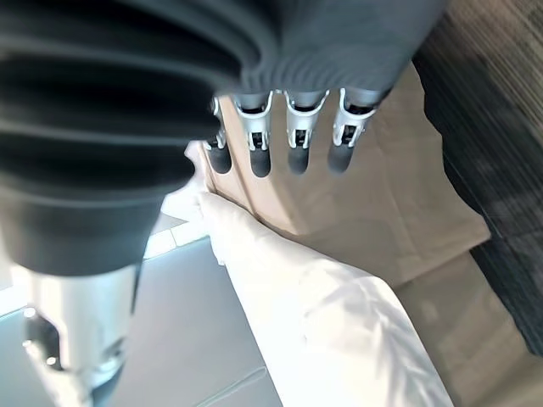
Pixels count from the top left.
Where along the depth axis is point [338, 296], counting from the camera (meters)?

It's 0.390 meters away.

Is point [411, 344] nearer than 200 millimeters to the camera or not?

No

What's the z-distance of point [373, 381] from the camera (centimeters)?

It's 40.0 centimeters away.

